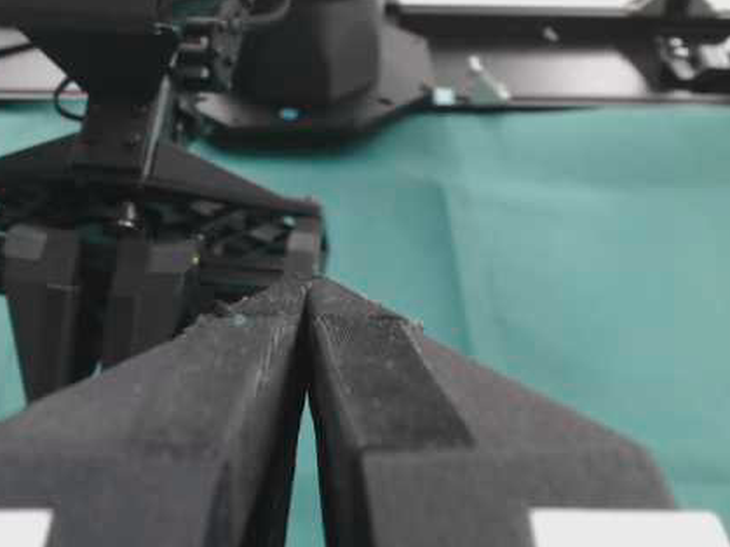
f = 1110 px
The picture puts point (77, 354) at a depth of 31.8 cm.
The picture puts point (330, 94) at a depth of 65.3 cm.
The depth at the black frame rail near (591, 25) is 78.7 cm.
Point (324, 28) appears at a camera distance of 63.1 cm.
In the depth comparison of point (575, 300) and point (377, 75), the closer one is point (575, 300).
